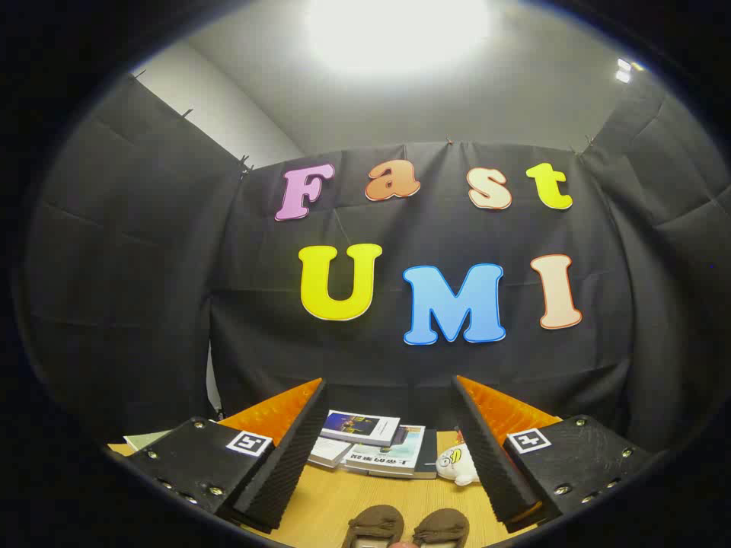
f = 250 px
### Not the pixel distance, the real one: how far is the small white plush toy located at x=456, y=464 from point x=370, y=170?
~1215 mm.

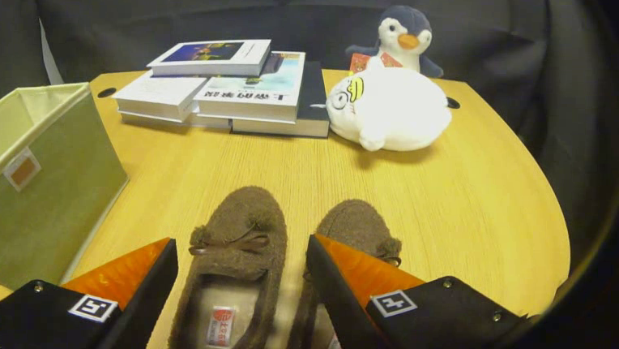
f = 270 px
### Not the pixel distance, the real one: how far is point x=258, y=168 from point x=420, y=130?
~236 mm.

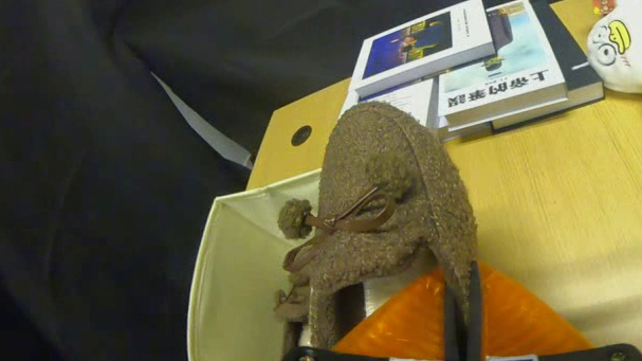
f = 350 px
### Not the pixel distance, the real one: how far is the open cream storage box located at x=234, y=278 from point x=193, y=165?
~681 mm.

